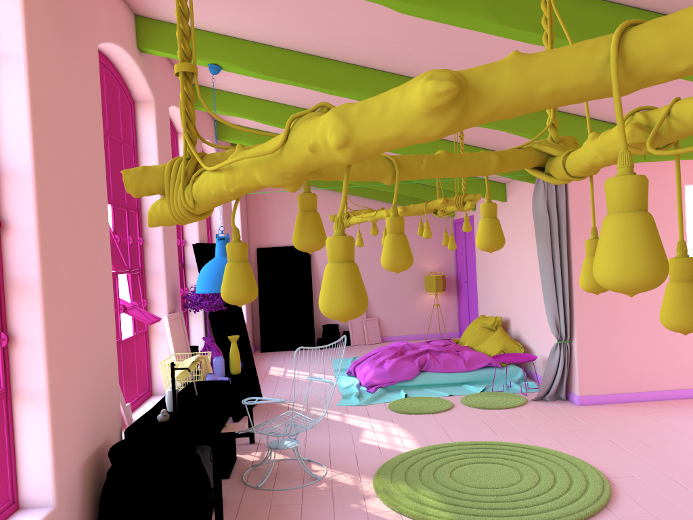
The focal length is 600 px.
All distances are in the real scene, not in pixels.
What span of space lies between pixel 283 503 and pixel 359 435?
1802mm

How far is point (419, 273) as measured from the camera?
517 inches

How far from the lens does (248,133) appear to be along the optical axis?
9235 mm

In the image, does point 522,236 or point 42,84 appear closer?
point 42,84

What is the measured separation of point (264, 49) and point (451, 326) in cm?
907

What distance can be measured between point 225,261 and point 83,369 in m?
1.77

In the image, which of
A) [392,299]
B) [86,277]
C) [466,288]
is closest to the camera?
[86,277]

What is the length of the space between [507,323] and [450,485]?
17.3 feet

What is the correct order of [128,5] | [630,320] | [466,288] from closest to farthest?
1. [128,5]
2. [630,320]
3. [466,288]

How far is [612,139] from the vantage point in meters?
1.43

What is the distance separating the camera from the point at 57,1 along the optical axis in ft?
11.7

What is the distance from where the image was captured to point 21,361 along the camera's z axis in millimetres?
3173

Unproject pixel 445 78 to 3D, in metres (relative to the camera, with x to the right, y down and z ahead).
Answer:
(0.15, -0.29, 0.92)

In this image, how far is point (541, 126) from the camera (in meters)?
5.38

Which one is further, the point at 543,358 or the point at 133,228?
the point at 543,358

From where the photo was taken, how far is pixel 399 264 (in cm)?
182

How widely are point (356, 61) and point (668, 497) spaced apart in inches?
168

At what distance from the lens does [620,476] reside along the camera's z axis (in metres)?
4.98

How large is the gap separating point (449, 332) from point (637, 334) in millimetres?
6147

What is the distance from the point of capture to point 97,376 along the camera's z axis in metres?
3.86

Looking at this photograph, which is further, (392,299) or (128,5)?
(392,299)

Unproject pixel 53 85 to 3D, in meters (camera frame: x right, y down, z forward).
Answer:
(-1.68, -1.04, 3.44)

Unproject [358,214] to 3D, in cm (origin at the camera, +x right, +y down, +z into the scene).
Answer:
(14, -64, 729)
